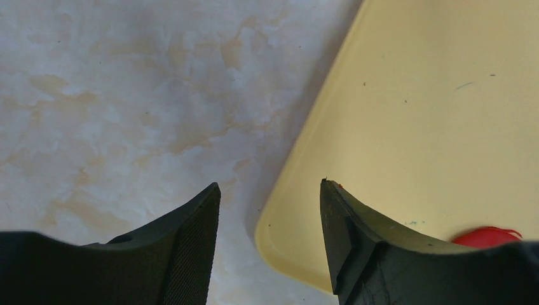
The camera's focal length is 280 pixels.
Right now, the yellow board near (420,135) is 10.7 cm from the gripper tips.
